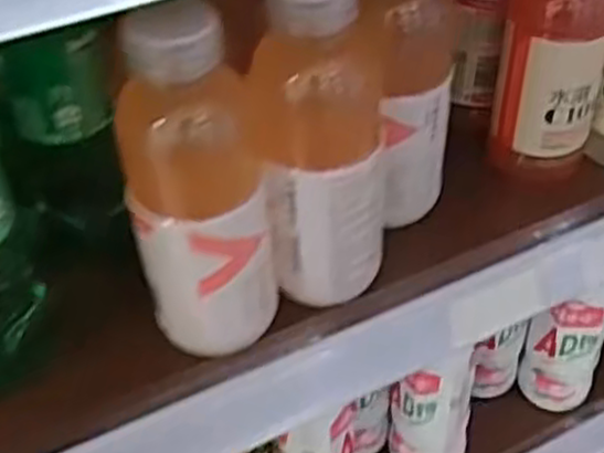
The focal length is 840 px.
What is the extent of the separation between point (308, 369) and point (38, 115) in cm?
19.5

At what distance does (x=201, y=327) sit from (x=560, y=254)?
0.734ft

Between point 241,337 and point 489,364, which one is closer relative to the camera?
point 241,337

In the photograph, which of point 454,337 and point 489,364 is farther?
point 489,364

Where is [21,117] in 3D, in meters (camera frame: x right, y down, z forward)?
(-0.140, -0.054, 0.423)

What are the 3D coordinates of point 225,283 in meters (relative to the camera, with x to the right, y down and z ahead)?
(-0.037, 0.028, 0.407)

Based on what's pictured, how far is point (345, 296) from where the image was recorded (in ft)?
1.527

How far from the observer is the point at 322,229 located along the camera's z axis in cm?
42.5

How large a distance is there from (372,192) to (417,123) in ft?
0.178

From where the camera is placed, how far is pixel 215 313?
16.40 inches

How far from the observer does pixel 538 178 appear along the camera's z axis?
0.568 metres

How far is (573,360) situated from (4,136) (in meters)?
0.514

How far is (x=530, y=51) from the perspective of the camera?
484 millimetres

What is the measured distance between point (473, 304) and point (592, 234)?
0.092 m

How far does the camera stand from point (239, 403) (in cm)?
45.1

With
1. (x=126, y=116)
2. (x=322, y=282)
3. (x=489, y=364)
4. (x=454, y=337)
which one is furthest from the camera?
(x=489, y=364)

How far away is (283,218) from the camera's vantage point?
42.7 centimetres

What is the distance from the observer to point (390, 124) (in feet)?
1.484

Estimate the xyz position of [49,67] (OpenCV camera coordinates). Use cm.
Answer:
(-12.2, -7.7, 40.9)

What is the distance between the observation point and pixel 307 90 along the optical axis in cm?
38.9

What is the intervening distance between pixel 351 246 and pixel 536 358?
15.14 inches

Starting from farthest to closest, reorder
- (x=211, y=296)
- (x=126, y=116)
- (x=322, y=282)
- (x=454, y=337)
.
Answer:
(x=454, y=337)
(x=322, y=282)
(x=211, y=296)
(x=126, y=116)
